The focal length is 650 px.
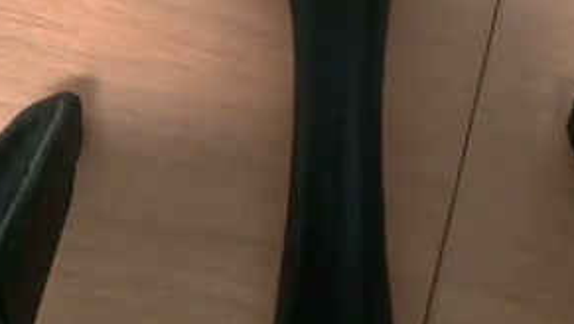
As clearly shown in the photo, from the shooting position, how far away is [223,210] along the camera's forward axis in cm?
11.4

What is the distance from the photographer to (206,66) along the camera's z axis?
12.1 cm

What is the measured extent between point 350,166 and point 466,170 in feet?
0.09

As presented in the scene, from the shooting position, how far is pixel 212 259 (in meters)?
0.11

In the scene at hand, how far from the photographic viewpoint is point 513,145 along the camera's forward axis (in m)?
0.12

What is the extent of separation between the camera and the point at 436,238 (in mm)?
115

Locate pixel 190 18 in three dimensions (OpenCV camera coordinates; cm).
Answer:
(-1.9, -2.8, 12.2)

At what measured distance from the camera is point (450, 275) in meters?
0.11

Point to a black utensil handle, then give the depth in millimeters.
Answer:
[332,115], 105 millimeters

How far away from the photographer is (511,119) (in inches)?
4.73

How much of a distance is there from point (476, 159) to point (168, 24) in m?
0.06

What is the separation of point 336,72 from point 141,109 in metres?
0.04

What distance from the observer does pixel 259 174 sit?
115mm

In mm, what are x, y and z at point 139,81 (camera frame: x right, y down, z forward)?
(-28, -15, 120)

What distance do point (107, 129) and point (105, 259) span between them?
0.078 feet
